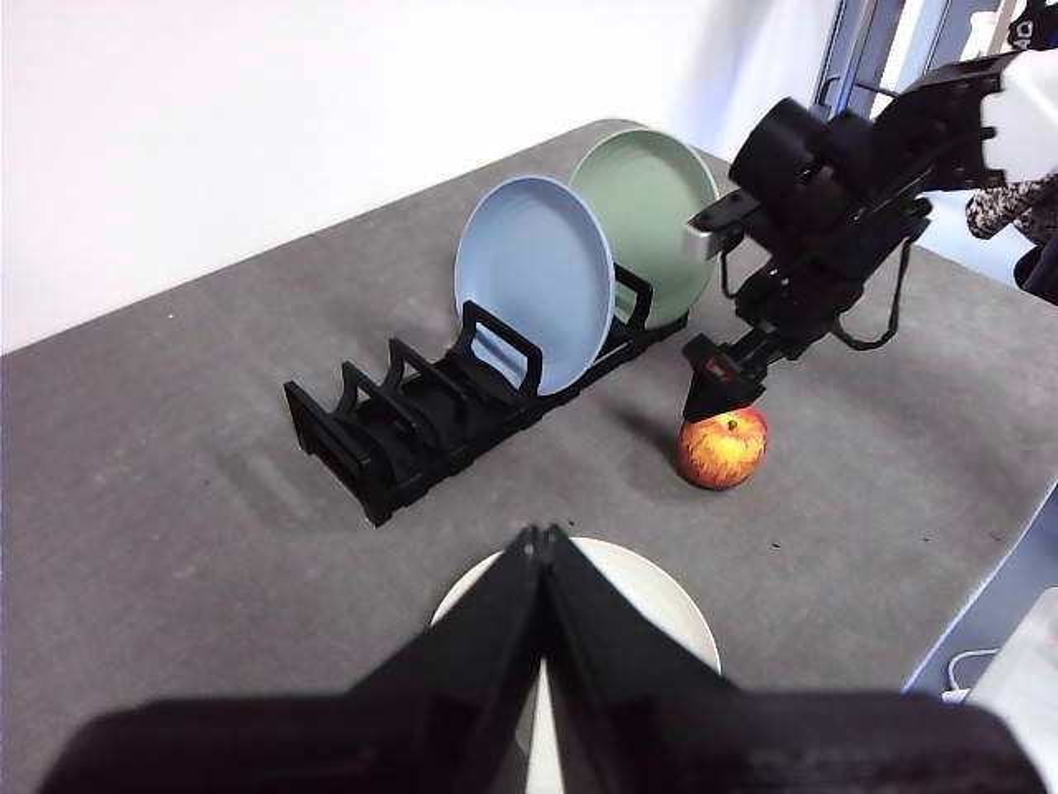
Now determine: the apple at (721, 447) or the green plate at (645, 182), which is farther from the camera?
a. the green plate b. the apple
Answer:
a. the green plate
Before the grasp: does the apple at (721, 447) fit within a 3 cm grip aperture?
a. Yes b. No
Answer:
b. No
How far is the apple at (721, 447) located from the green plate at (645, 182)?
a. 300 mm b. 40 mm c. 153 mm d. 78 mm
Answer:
a. 300 mm
